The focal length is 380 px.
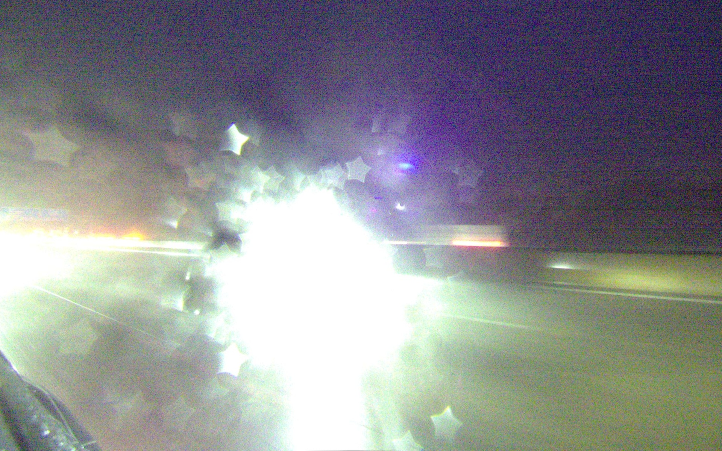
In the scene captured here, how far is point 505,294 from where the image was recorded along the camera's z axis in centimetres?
1007

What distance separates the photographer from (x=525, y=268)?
996 centimetres

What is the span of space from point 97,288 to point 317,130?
10.8m

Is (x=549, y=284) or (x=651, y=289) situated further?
(x=549, y=284)

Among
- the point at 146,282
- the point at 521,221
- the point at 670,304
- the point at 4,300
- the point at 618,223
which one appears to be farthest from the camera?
the point at 618,223

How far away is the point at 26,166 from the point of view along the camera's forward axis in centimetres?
389

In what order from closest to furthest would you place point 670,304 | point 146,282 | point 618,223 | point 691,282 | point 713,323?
point 713,323
point 670,304
point 691,282
point 146,282
point 618,223

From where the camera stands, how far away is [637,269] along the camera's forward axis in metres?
8.48

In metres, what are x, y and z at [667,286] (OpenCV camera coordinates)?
(6.64, 1.28, 7.99)

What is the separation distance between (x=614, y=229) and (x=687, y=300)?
29.7 metres

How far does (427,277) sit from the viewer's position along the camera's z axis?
37.9 ft

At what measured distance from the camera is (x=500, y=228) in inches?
765

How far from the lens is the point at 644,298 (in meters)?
7.71

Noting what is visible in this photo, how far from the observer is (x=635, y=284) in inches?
330

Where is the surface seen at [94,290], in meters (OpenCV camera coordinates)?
(-6.90, 1.70, 9.94)

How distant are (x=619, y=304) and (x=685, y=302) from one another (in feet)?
5.28

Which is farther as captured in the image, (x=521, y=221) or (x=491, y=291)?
(x=521, y=221)

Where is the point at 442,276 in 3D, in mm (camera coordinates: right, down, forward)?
(2630, 1515, 11275)

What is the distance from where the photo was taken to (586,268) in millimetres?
9105

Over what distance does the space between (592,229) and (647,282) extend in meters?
29.7

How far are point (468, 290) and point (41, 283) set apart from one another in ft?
42.6

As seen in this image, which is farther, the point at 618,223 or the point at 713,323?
the point at 618,223

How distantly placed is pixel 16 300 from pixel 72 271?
285 inches
